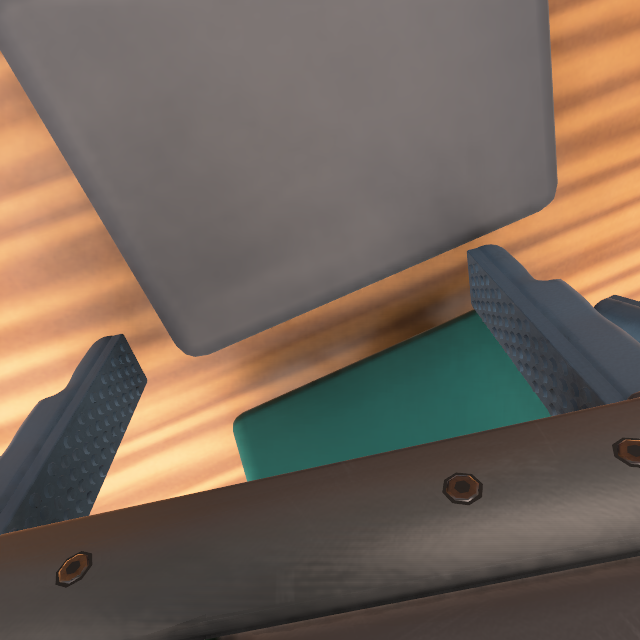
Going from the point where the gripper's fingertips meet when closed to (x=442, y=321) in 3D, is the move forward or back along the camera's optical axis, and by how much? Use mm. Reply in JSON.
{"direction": "forward", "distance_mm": 54}

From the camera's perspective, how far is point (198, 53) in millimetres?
104

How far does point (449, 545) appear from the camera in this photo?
52 mm

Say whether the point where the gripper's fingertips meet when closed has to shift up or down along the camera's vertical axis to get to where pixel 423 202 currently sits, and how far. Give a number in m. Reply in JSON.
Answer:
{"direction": "up", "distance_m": 0.033}

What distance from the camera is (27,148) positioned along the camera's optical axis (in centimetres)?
13.7

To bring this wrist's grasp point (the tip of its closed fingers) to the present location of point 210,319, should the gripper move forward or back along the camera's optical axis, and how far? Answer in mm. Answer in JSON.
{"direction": "back", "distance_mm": 20}

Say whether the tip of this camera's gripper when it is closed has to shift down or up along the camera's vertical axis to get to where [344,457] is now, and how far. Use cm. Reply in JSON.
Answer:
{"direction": "down", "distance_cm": 4.5}

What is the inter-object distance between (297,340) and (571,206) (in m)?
0.128

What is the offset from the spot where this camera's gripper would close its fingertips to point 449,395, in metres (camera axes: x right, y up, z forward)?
(0.050, -0.026, 0.005)

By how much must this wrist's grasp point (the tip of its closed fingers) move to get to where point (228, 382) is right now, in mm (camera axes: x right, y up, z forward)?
(-30, -26, 38)

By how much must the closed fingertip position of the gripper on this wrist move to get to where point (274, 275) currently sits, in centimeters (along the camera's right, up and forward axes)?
(-0.6, 1.2, -2.0)

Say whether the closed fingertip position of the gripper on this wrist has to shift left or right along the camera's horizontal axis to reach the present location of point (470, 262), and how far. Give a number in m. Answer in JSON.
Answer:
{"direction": "right", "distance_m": 0.052}

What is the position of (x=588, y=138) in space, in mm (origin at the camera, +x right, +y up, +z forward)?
(106, 71, 185)

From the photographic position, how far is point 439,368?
16.4 centimetres

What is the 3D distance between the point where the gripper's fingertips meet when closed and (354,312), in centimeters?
4.5

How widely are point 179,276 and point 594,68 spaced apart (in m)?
0.167

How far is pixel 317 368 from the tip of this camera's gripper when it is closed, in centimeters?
5.2

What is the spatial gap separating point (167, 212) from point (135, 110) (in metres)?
0.024

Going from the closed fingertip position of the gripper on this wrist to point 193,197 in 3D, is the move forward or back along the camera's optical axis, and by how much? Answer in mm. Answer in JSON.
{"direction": "back", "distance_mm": 35}

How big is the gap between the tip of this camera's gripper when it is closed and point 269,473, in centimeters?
5.1
